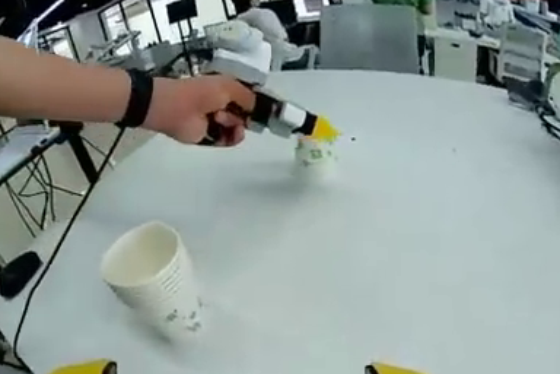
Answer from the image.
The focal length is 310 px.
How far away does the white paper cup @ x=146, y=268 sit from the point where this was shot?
280 mm
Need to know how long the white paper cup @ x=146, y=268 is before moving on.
110 mm
